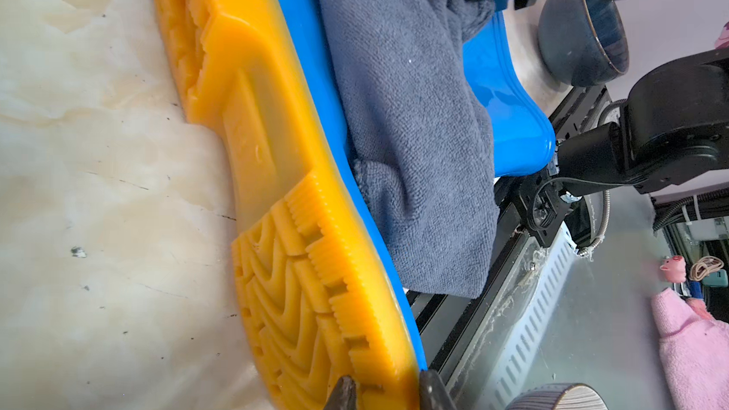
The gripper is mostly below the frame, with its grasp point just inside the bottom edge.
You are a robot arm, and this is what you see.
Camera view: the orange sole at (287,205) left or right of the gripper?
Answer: left
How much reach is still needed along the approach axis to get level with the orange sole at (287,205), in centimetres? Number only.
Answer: 2.5
